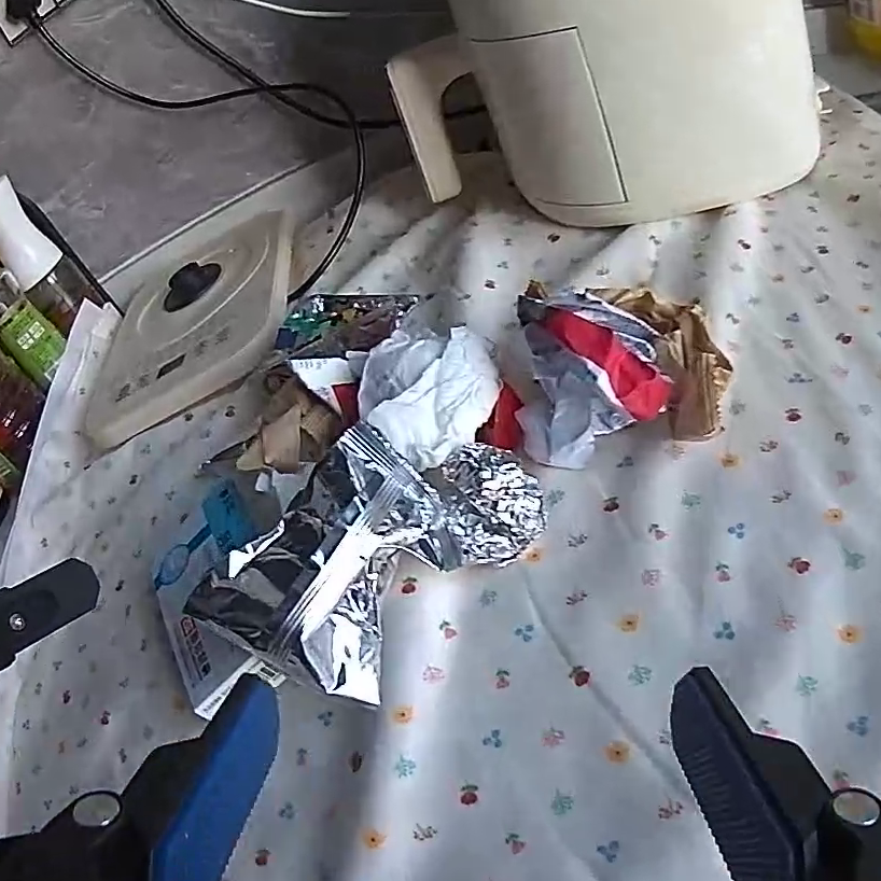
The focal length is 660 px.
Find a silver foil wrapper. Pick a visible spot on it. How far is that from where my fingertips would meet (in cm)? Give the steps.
Where the fingertips would meet: pixel (475, 685), depth ≈ 12.9 cm
Silver foil wrapper: pixel (299, 598), depth ≈ 21.5 cm
Forward = object depth - fingertip depth = 21.5 - 12.9 = 8.6 cm
Right of the fingertips ≈ -5.8 cm
Down from the fingertips ≈ -0.5 cm
Total distance = sqrt(forward^2 + right^2 + down^2) = sqrt(8.6^2 + (-5.8)^2 + (-0.5)^2) = 10.4 cm
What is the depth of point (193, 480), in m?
0.375
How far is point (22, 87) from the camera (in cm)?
39.0
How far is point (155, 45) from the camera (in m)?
0.406
